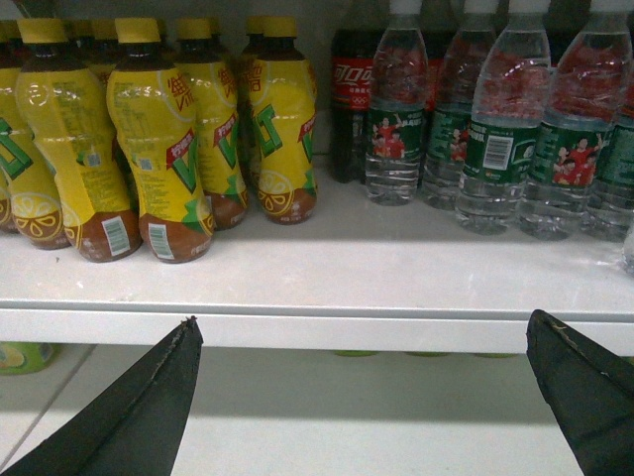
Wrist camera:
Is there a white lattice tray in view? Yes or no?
no

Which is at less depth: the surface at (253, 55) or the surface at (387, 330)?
The surface at (387, 330).

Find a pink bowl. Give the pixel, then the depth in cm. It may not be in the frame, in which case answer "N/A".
N/A

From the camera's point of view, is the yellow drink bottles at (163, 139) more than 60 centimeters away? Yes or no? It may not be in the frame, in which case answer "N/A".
no

